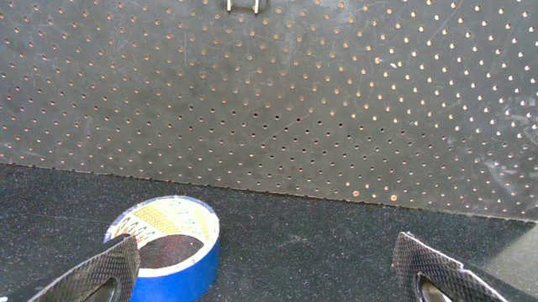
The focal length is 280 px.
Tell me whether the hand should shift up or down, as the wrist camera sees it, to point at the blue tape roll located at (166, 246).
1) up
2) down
2) down
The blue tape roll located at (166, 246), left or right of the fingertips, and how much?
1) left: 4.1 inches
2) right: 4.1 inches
1) left: 4.1 inches
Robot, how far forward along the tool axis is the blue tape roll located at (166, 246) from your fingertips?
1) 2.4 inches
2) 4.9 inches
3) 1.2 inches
2) 4.9 inches
